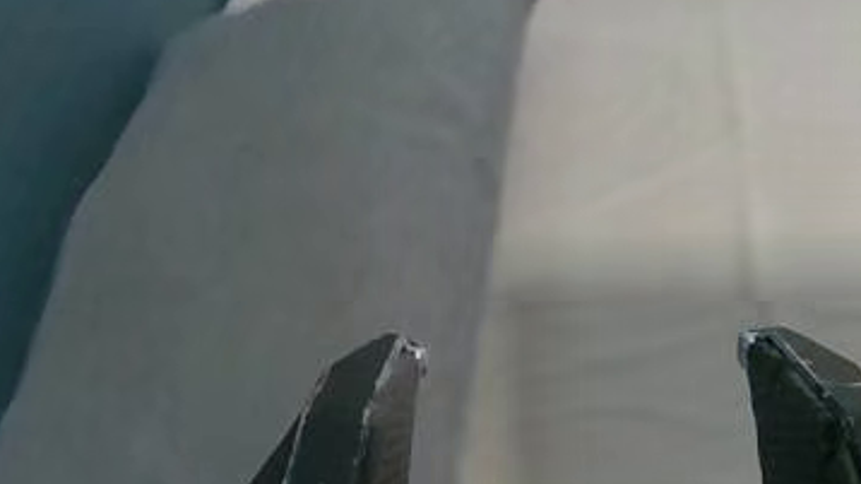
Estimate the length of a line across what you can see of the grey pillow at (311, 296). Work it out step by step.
Actual span ≈ 20.7 cm
Endpoints: (60, 258), (478, 322)
Span in the image = √((478 − 60)² + (322 − 258)²) = 423 px
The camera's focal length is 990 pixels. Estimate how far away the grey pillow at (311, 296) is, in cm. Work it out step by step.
Depth = focal length × actual span / span in the image = 990 × 20.7 / 423 = 48.4 cm
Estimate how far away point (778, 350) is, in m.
0.105
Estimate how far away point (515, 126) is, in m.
0.606
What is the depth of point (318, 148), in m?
0.478
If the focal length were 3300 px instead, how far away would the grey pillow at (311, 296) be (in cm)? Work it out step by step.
Depth = focal length × actual span / span in the image = 3300 × 20.7 / 423 = 161.5 cm
